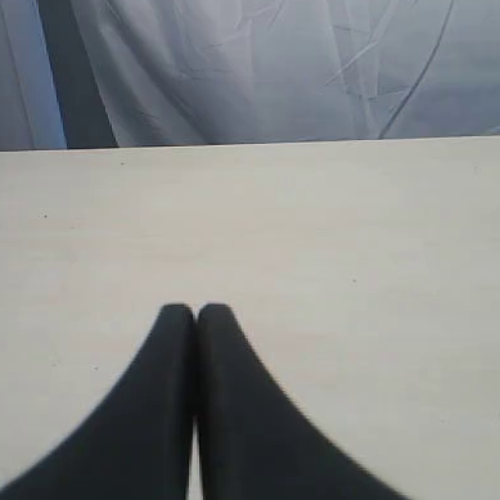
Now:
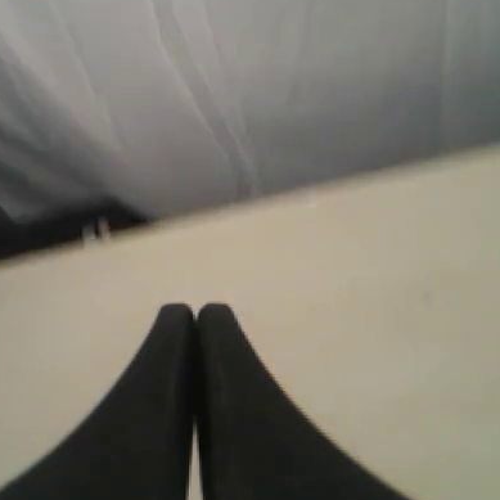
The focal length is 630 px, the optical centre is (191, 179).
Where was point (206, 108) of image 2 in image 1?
[344, 55]
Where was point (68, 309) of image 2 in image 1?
[182, 174]
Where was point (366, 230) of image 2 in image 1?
[496, 161]
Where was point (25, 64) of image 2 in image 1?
out of view
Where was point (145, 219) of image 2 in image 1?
hidden
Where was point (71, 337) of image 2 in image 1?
[181, 190]
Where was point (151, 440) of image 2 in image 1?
on the gripper
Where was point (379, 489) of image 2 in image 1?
on the gripper
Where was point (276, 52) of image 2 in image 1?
[427, 6]
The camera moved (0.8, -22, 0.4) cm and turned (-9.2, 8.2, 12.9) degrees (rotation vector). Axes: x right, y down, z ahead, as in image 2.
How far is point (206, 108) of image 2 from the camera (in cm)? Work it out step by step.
Match in image 1: (344, 55)
Lens distortion: small
Corrected for the turn = (344, 55) rotated by (9.2, -8.2, -12.9) degrees = (213, -72)
Shift in y = -72 - 108 = -180 px
Pixels from centre = -72 - 179 = -251 px
Depth = (focal length * move down - pixels from centre * move ahead) / shift = (630 * (-22) - (-251) * 0.4) / (-180) = (-13860 - (-100.4)) / (-180) = -13759.6 / (-180) = 76.4 cm
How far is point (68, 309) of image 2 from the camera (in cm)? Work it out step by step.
Match in image 1: (182, 174)
Lens distortion: small
Corrected for the turn = (182, 174) rotated by (9.2, -8.2, -12.9) degrees = (78, 84)
Shift in y = 84 - 309 = -225 px
Pixels from centre = 84 - 179 = -95 px
Depth = (focal length * move down - pixels from centre * move ahead) / shift = (630 * (-22) - (-95) * 0.4) / (-225) = (-13860 - (-38)) / (-225) = -13822 / (-225) = 61.4 cm
